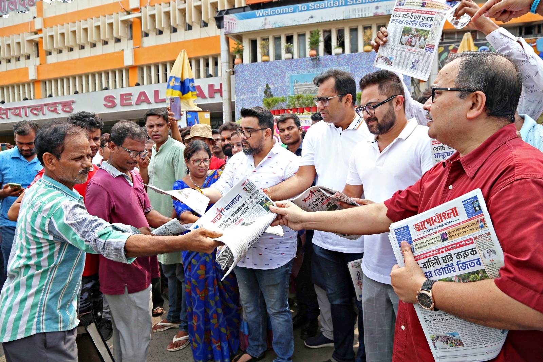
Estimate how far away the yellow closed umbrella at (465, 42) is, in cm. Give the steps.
Edges: (457, 48), (477, 48)
Physical size ≈ 25.7 cm
Size in the image = 477 - 457 = 20 px
Focal length ≈ 370 px
Depth = focal length · physical size / size in the image = 370 · 25.7 / 20 = 475.4 cm
